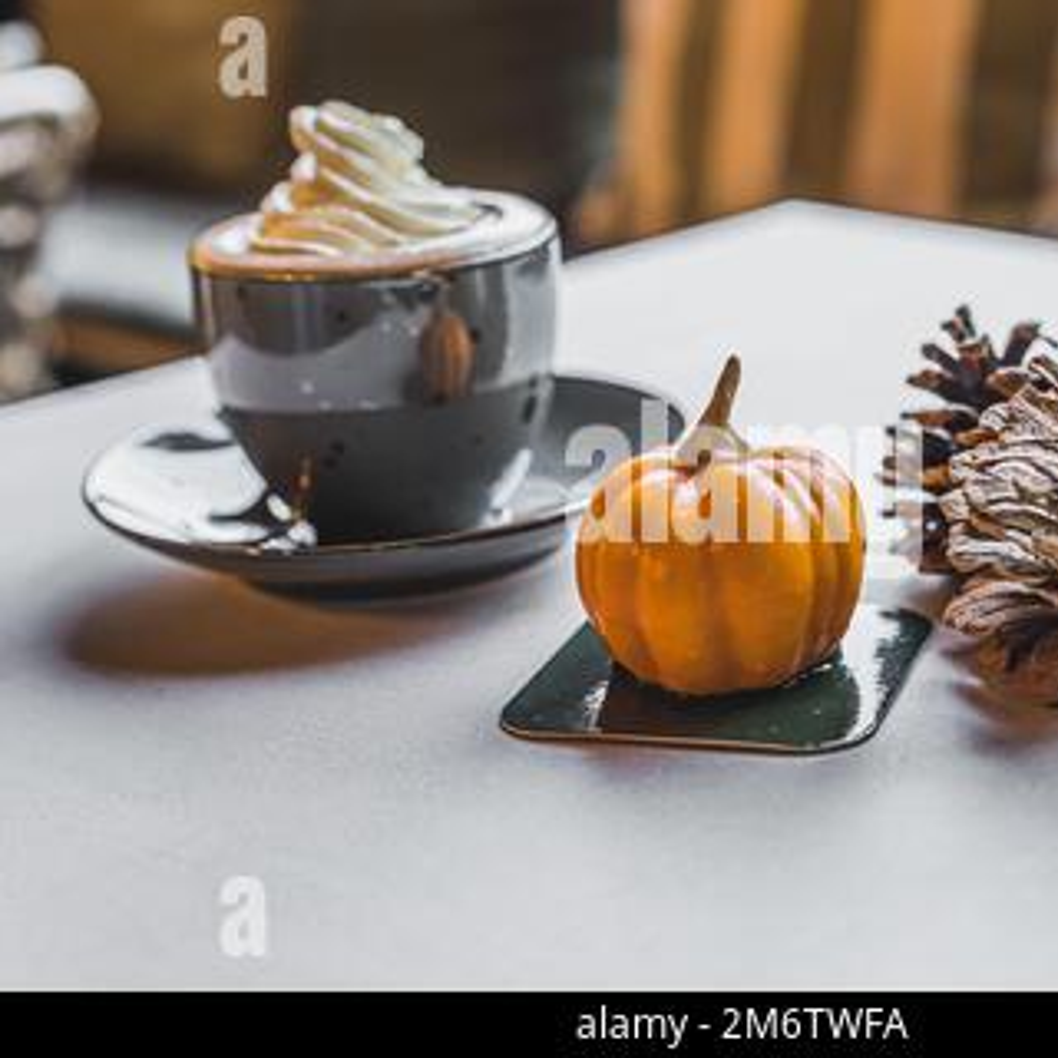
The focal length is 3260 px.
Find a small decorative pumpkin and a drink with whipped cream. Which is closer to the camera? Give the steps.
Small decorative pumpkin: at (722, 560), depth ~ 68.8 cm
Drink with whipped cream: at (381, 332), depth ~ 76.6 cm
Comparison: 68.8 < 76.6
Closer: small decorative pumpkin
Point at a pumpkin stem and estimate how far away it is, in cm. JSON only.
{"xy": [715, 421], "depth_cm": 70.5}
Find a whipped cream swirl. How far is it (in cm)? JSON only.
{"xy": [358, 190], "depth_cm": 78.0}
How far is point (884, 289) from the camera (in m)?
1.026
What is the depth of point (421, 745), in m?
0.693
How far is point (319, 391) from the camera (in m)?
0.774
